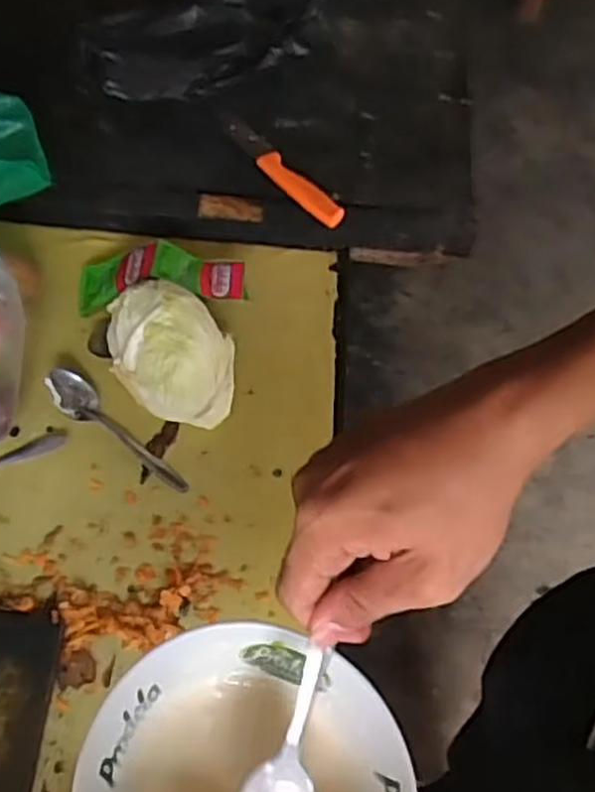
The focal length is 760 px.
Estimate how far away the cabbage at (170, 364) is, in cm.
70.9
